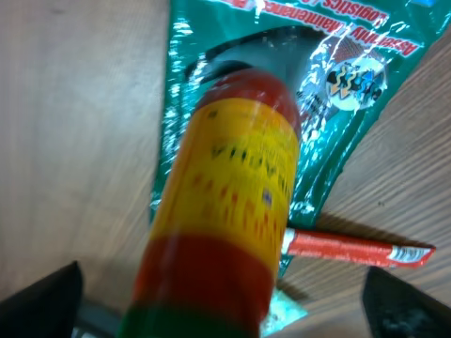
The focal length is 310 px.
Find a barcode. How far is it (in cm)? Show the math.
Position in the image: (406, 253)
Opposite edges: (390, 253), (424, 255)
Size in pixels = sqrt((424 - 390)^2 + (255 - 253)^2) = 34 px
True size: about 2.9 cm
Depth = focal length * true size / size in pixels = 310 * 2.9 / 34 = 26.4 cm
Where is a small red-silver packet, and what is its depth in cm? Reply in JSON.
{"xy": [326, 245], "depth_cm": 24.7}
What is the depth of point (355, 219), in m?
0.246
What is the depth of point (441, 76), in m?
0.165
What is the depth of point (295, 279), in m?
0.319
